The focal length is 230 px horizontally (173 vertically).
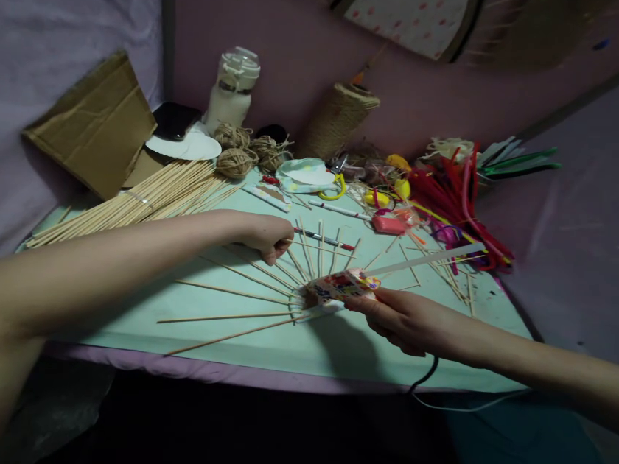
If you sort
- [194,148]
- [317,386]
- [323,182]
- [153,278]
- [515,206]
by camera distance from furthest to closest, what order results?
[515,206] → [323,182] → [194,148] → [317,386] → [153,278]

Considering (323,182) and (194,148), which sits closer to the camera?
(194,148)

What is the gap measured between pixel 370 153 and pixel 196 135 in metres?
0.402

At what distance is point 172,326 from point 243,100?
1.717ft

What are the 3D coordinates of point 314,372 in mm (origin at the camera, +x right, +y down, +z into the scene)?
(5, 219, 273)

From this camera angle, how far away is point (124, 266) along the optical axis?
0.138 m

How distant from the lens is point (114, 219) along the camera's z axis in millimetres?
238

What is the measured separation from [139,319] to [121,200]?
0.202 m

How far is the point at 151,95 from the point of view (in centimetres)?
39.6

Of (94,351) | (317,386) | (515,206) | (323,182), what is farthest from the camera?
(515,206)

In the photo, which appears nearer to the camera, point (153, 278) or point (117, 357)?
point (153, 278)

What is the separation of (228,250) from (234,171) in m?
0.205

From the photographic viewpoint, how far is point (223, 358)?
9.13 inches

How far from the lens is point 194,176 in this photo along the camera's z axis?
1.192ft

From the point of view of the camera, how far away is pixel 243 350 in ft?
0.805

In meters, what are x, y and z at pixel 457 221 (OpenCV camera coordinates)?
(0.299, -0.026, 0.605)

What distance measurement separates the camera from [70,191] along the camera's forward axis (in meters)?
0.231

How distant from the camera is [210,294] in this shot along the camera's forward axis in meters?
0.264

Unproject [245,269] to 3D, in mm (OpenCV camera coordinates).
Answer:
(-90, 70, 312)

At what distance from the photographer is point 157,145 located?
35.8cm

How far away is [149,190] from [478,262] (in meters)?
0.651

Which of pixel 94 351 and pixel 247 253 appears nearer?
pixel 94 351

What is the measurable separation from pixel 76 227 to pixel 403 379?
461 millimetres
